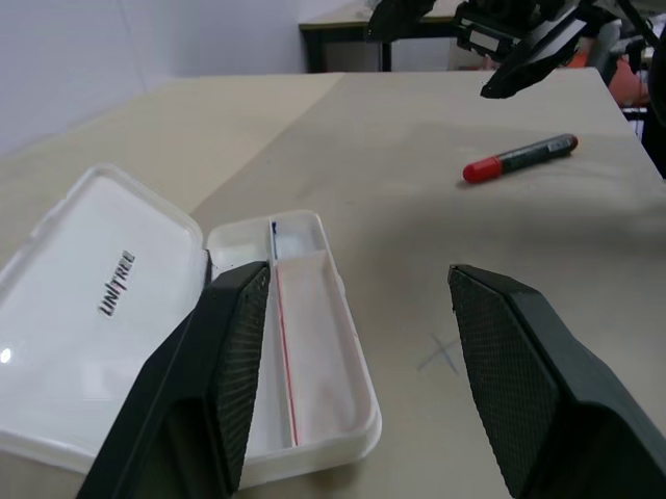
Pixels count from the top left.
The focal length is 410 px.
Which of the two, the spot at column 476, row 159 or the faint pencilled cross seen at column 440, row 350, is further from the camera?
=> the spot at column 476, row 159
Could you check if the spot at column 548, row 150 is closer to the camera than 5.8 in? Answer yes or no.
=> no
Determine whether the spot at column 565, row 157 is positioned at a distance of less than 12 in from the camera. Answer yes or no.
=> no
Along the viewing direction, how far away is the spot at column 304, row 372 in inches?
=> 7.9 in
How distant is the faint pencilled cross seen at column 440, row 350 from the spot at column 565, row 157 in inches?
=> 10.7 in
